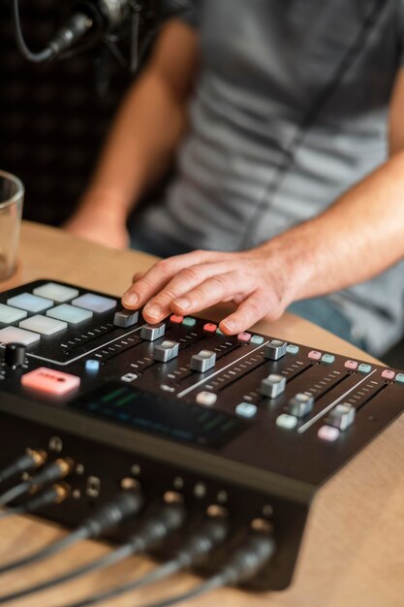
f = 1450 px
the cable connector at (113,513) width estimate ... 1.8 cm
